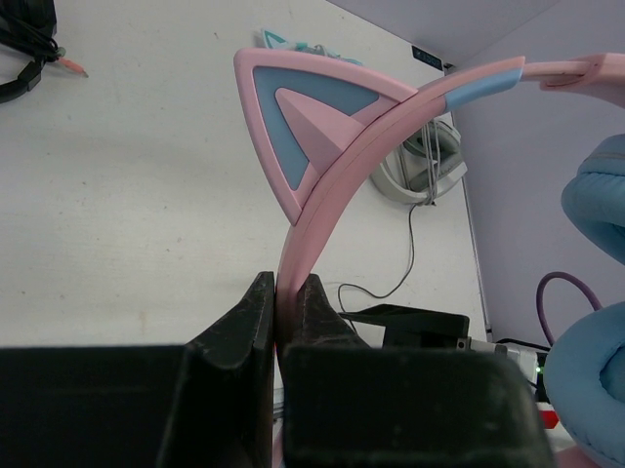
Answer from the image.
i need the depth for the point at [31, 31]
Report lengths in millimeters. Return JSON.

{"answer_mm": 398}

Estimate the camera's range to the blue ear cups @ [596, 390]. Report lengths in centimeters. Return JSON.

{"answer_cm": 15.2}

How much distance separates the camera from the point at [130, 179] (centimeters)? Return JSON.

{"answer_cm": 47.3}

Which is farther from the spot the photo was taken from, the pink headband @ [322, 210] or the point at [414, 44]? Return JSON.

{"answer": "point at [414, 44]"}

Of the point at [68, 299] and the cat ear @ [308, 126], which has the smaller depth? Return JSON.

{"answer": "cat ear @ [308, 126]"}

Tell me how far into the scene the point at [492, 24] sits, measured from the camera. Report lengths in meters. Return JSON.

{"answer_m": 0.852}

